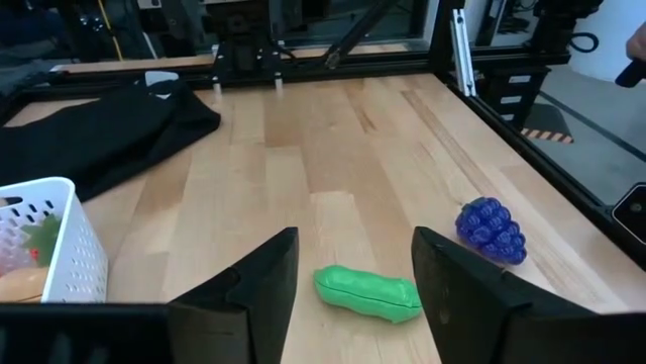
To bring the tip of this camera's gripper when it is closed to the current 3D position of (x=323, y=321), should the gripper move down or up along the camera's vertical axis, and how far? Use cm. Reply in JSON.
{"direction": "down", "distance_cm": 8.7}

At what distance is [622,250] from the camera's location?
0.310m

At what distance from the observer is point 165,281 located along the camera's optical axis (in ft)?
0.922

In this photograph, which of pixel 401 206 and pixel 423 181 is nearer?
pixel 401 206

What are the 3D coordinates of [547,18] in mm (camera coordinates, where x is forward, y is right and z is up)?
(634, 435, 327)

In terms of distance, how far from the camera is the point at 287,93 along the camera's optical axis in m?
0.570

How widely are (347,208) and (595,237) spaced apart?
0.246 metres

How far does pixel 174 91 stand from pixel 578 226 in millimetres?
555

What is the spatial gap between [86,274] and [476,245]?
1.026 feet

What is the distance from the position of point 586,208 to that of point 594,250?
0.189ft

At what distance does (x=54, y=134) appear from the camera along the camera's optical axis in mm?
430

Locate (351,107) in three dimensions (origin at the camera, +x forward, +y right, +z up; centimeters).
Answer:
(53.0, 4.2, 12.6)

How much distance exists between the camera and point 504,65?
0.649 metres

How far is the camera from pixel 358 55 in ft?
2.152

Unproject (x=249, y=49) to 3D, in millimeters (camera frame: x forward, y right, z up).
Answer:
(551, -129, 230)

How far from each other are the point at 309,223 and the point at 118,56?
2.342m

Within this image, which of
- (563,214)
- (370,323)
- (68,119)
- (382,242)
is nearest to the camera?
(370,323)

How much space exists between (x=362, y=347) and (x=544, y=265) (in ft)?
0.610

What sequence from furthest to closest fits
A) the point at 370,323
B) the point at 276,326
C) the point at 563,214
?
the point at 563,214, the point at 370,323, the point at 276,326

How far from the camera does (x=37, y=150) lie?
406mm

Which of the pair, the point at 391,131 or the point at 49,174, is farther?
the point at 391,131

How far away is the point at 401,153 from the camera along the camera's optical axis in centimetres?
43.1

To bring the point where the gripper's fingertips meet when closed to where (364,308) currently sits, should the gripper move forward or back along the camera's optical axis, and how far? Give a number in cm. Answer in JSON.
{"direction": "forward", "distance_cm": 13.6}

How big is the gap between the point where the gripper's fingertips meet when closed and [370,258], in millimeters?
199

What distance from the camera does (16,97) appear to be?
522mm

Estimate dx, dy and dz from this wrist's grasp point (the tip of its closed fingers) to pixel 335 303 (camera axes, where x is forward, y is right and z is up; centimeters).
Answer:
(14.6, -0.3, -7.3)

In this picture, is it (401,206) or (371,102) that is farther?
(371,102)
